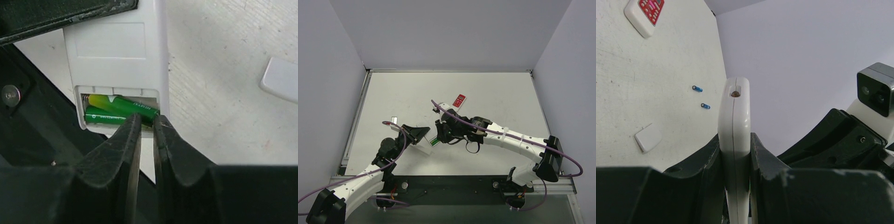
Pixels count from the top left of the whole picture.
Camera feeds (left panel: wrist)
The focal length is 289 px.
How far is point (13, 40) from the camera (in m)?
0.137
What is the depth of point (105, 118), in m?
0.166
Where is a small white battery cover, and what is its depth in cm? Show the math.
Pixel: (290, 80)
Opposite edges: (282, 98), (295, 63)
Span in pixels = sqrt((295 - 282)^2 + (98 - 63)^2) = 37 px
Physical span: about 3.7 cm
Distance = focal length * physical span / span in pixels = 289 * 3.7 / 37 = 28.9 cm
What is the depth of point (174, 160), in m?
0.084
